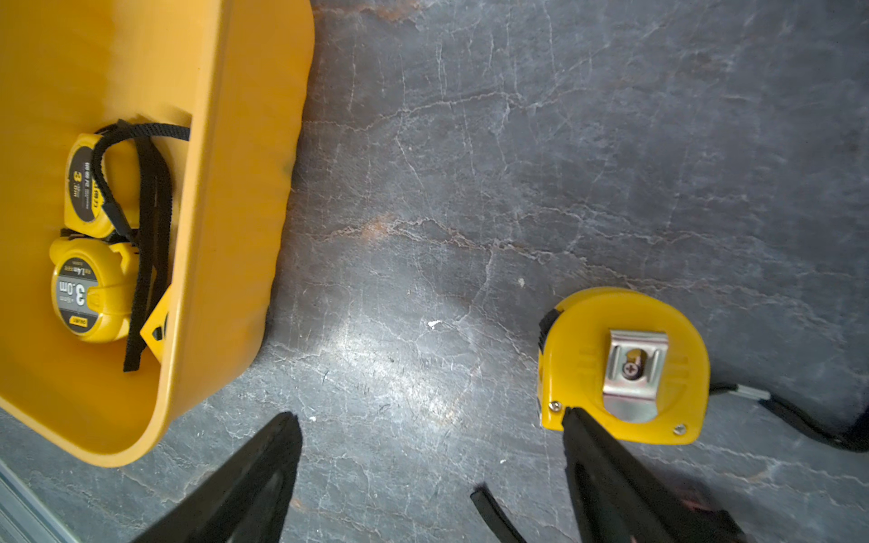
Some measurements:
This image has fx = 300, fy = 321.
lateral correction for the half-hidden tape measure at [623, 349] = right
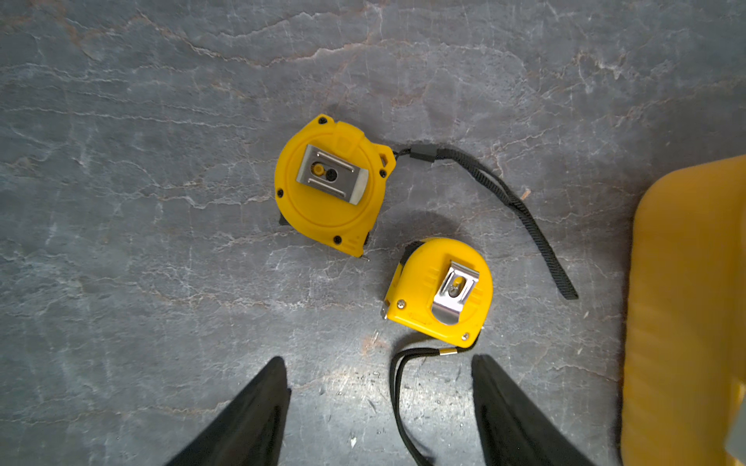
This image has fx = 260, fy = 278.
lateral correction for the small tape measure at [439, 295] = right
